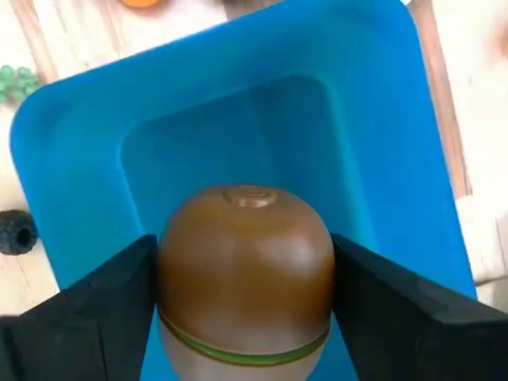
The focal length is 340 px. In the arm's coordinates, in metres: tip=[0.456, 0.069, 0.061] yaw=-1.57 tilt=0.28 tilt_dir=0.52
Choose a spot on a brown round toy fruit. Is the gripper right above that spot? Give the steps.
Brown round toy fruit: pixel (246, 254)
Spot straight below the gripper: (244, 249)
Gap right in the picture ≈ 0.001 m
Gap up in the picture ≈ 0.008 m
Picture right, in the arm's axes = (cos(yaw), sin(yaw)) = (cos(-1.57), sin(-1.57)) = (0.001, -1.000)
Picture up, in the arm's axes = (-sin(yaw), cos(yaw)) = (1.000, 0.001)
Move = gap right × picture right + gap up × picture up = 0.001 × (0.001, -1.000) + 0.008 × (1.000, 0.001) = (0.008, -0.001) m
Target = tip + move = (0.456, 0.069) + (0.008, -0.001) = (0.464, 0.068) m
Length of the move = √(0.008² + (-0.001)²) = 0.008 m
Lined up (within 0.02 m)? 0.008 < 0.02, so yes
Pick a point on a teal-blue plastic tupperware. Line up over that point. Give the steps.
Teal-blue plastic tupperware: pixel (279, 101)
Spot straight below the gripper: (244, 249)
Gap right in the picture ≈ 0.012 m
Gap up in the picture ≈ 0.055 m
Picture right, in the arm's axes = (cos(yaw), sin(yaw)) = (cos(-1.57), sin(-1.57)) = (0.001, -1.000)
Picture up, in the arm's axes = (-sin(yaw), cos(yaw)) = (1.000, 0.001)
Move = gap right × picture right + gap up × picture up = 0.012 × (0.001, -1.000) + 0.055 × (1.000, 0.001) = (0.055, -0.012) m
Target = tip + move = (0.456, 0.069) + (0.055, -0.012) = (0.511, 0.057) m
Length of the move = √(0.055² + (-0.012)²) = 0.056 m
Lined up to begin with (within 0.02 m)? 0.056 ≥ 0.02, so no
